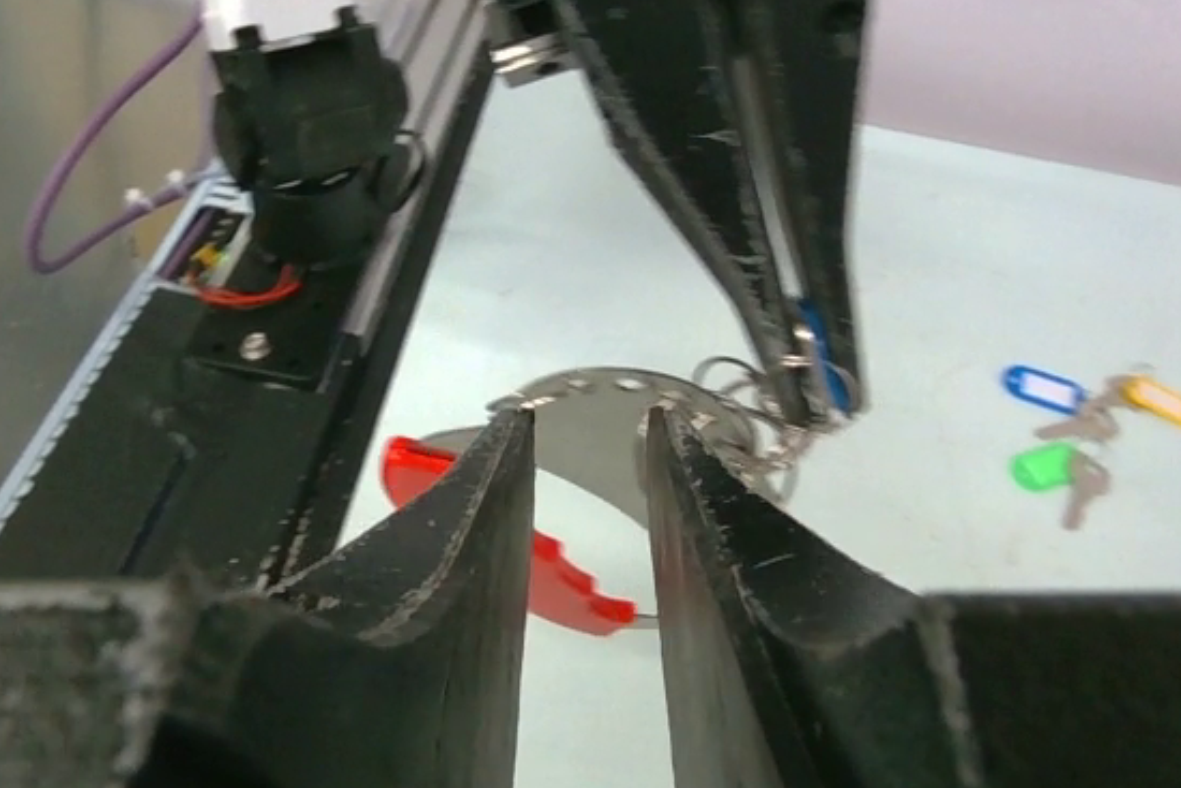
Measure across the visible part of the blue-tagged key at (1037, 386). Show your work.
Actual size ≈ 4.9 cm
Edges: (1003, 375), (1082, 402)
Apparent size = √((1082 - 1003)² + (402 - 375)²) = 83 px
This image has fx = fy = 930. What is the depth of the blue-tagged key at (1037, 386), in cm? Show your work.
Depth = focal length × actual size / apparent size = 930 × 4.9 / 83 = 54.9 cm
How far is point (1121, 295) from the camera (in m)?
0.62
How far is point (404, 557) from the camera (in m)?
0.09
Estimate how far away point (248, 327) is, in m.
0.49
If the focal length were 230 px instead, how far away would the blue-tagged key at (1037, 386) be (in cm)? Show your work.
Depth = focal length × actual size / apparent size = 230 × 4.9 / 83 = 13.6 cm
